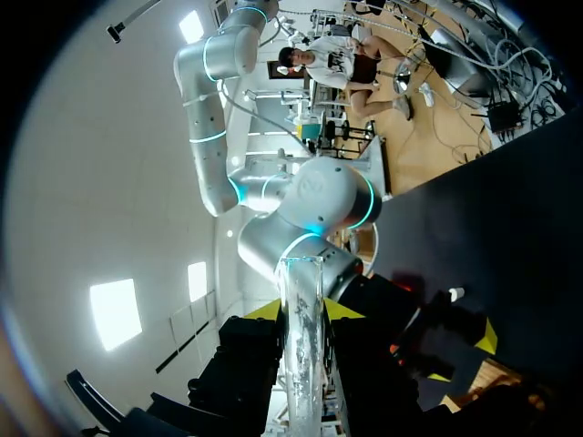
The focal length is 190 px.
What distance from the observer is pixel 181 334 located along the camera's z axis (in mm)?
2066

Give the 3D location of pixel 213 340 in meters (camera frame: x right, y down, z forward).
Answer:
(-1.748, 2.230, 3.104)

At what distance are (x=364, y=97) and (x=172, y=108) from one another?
7.608 feet

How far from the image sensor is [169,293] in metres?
1.989

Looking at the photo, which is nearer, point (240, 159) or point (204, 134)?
point (204, 134)

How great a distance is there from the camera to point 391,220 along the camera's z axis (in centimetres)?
52.5

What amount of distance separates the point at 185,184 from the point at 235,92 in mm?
3054

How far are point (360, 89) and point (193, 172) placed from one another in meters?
2.612

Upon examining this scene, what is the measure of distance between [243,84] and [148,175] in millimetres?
4281

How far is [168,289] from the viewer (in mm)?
1979

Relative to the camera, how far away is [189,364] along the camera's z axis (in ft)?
6.645

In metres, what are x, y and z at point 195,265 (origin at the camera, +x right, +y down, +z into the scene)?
(-1.707, 0.600, 2.750)

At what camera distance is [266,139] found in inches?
209.42

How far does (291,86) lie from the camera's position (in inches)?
194.26

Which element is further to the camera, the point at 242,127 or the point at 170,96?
the point at 242,127

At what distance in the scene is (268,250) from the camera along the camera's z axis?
27.7 cm
